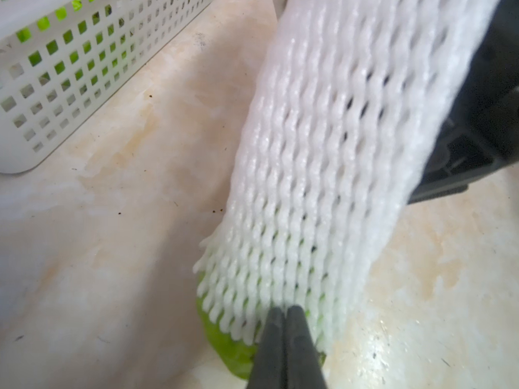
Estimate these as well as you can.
Starting from the current fingertip position, how should the arm move in the gripper frame to reach the white lattice basket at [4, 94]?
Answer:
You'd move 13.4 cm left, 6.4 cm up and 6.4 cm forward.
